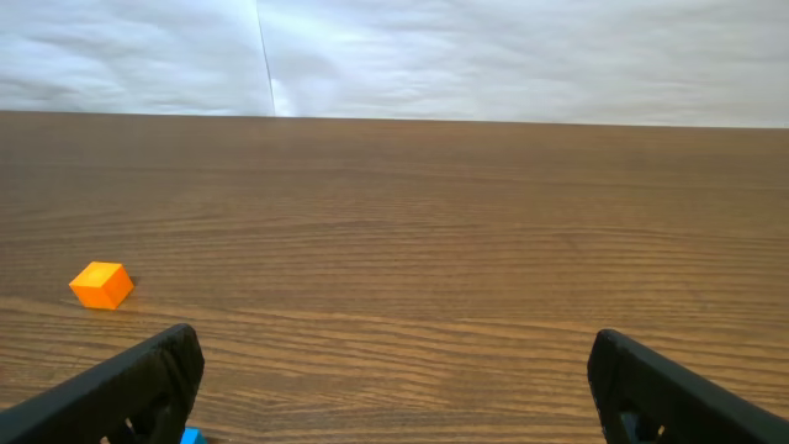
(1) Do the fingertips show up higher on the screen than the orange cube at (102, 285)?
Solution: No
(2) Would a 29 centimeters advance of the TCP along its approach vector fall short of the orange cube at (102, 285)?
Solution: No
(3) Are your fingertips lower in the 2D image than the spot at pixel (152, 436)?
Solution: No
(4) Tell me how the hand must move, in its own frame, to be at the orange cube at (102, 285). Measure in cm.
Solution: Left by 22.6 centimeters, down by 11.2 centimeters, forward by 17.1 centimeters
